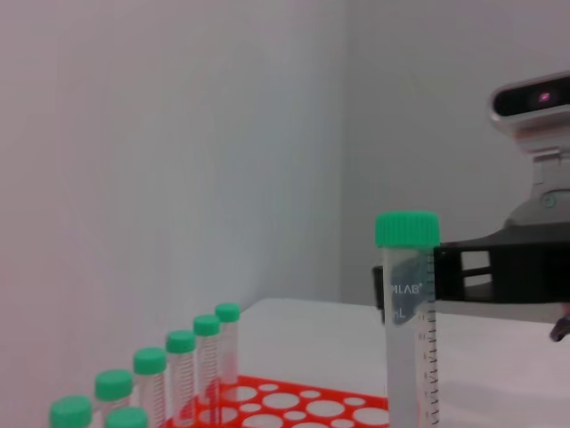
Operator: Tell me the distance from the camera to the spot at 451,61. (Unit: millimetres) Answer in a sentence.
Robot: Along the camera's viewing axis, the spot at 451,61 is 1214 mm out.
Operator: Tell me the distance from the camera to the spot at 294,321. (Unit: millimetres) Answer in a sentence.
Robot: Along the camera's viewing axis, the spot at 294,321 is 778 mm out.
Operator: Tell me the distance from the camera to the spot at 68,343. (Unit: millimetres) Answer in a sentence.
Robot: Along the camera's viewing axis, the spot at 68,343 is 496 mm out.
Operator: Tell me the distance from the camera to the spot at 303,282. (Unit: millimetres) Answer in a sentence.
Robot: Along the camera's viewing axis, the spot at 303,282 is 1084 mm out.
Operator: Tell me the distance from the camera to the rack at 295,405. (Unit: millimetres) Answer in a sentence.
Robot: Along the camera's viewing axis, the rack at 295,405 is 437 mm out.
Operator: Tell me the distance from the camera to the spot at 341,292. (Unit: millimetres) Answer in a sentence.
Robot: Along the camera's viewing axis, the spot at 341,292 is 1343 mm out.
